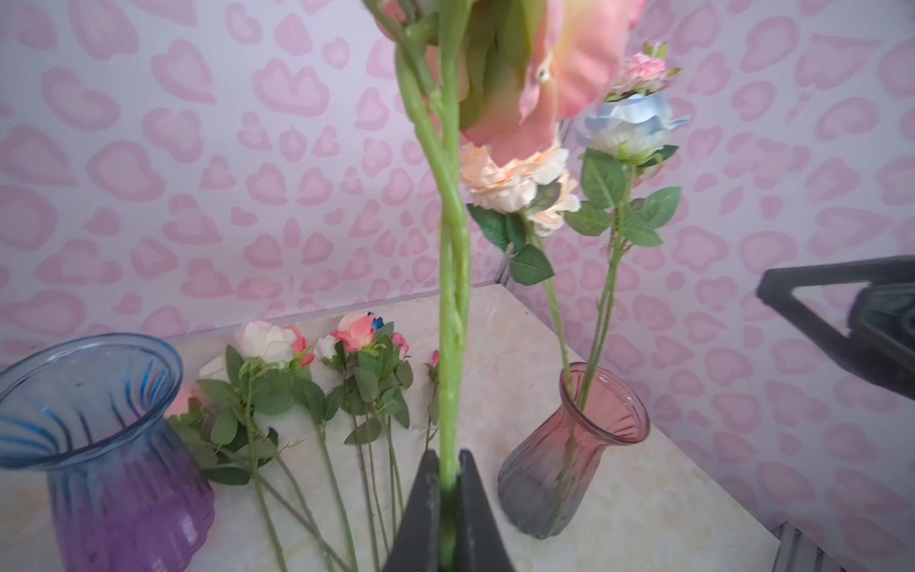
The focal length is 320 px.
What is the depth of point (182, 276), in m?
0.502
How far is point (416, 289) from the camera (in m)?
0.819
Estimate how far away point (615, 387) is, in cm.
37.8
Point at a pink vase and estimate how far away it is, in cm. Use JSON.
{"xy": [574, 446], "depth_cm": 35.8}
